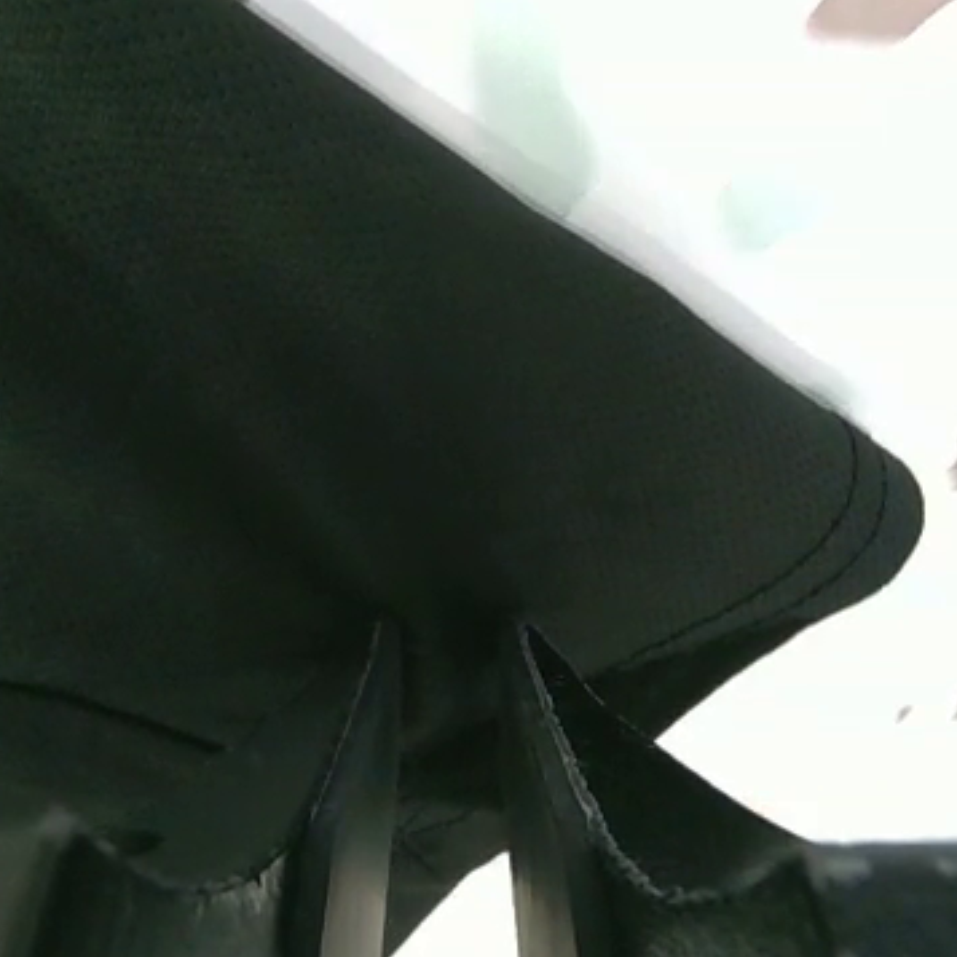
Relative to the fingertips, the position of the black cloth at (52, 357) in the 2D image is higher.
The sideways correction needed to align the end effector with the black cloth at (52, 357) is 4.3 cm left.
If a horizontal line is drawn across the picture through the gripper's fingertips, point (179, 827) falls below it.
